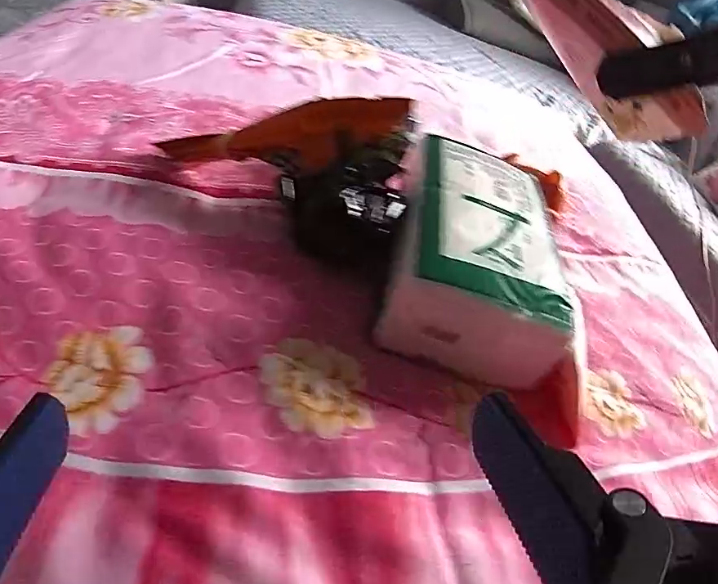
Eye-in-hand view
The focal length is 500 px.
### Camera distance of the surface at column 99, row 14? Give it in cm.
About 46.4 cm

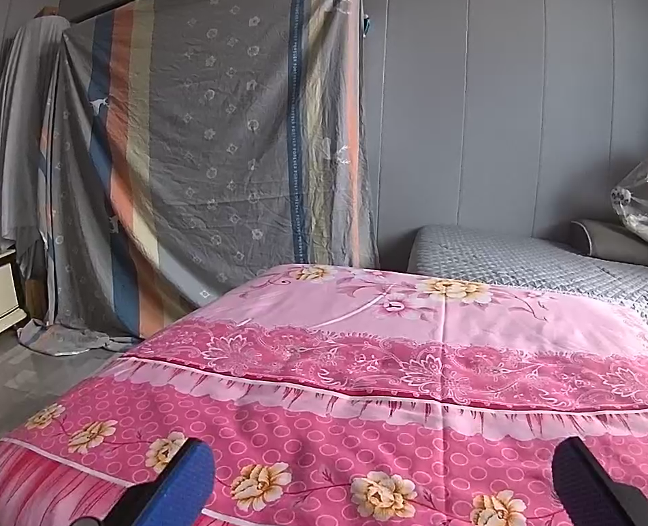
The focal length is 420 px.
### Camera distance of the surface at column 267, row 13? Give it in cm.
About 144.8 cm

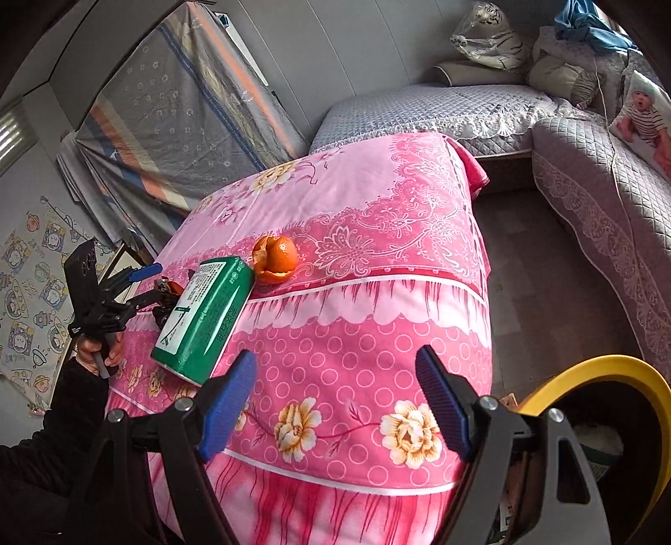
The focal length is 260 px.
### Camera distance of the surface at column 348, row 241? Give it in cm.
About 29.4 cm

